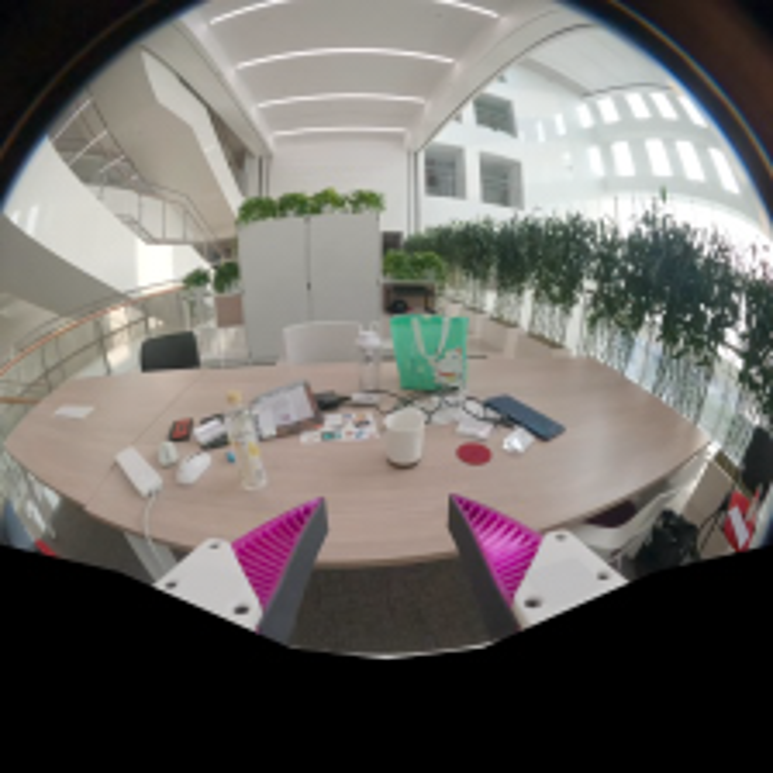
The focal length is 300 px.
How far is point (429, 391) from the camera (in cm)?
106.2
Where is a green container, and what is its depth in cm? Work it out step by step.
Position in the image: (429, 350)
Edges: (395, 353), (464, 353)
Size in pixels = 464 - 395 = 69 px
Physical size ≈ 23.3 cm
Distance from the camera = focal length × physical size / size in pixels = 300 × 23.3 / 69 = 101.3 cm
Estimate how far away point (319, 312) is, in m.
3.284
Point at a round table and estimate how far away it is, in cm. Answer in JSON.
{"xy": [519, 467], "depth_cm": 66.2}
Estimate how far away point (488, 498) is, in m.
0.574
